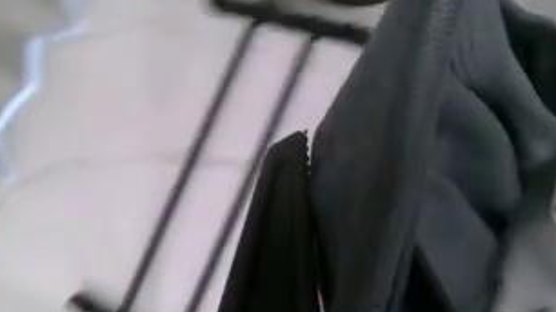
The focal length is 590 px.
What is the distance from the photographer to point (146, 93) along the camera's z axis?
1342mm

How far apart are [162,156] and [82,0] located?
50.0 centimetres

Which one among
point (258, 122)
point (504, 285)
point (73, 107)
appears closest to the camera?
point (504, 285)

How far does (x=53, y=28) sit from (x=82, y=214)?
0.49 metres

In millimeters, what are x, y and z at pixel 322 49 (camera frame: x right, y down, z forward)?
(89, -213, 1207)

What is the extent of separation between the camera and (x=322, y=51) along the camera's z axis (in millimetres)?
1206

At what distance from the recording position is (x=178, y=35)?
1353mm

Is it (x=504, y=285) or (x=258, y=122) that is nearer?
(x=504, y=285)

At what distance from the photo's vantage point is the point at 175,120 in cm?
129.5

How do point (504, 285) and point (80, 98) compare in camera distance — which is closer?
point (504, 285)

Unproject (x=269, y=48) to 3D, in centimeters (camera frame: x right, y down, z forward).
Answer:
(-1.8, -22.6, 125.4)

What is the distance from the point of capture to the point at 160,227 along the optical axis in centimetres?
122.7

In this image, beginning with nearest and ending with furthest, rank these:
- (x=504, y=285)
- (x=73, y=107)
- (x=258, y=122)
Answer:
(x=504, y=285), (x=258, y=122), (x=73, y=107)

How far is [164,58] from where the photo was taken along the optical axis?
1.35 metres

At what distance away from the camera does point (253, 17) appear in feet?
4.17

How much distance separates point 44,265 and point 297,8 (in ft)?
2.61

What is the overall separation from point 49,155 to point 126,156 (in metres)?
0.22

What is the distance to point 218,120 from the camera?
49.23 inches

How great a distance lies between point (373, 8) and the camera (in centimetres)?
118.6

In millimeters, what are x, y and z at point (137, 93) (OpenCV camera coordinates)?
(-322, -142, 1350)

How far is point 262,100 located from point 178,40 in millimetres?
272

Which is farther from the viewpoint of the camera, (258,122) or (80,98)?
(80,98)

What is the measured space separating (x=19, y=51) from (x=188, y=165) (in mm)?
550
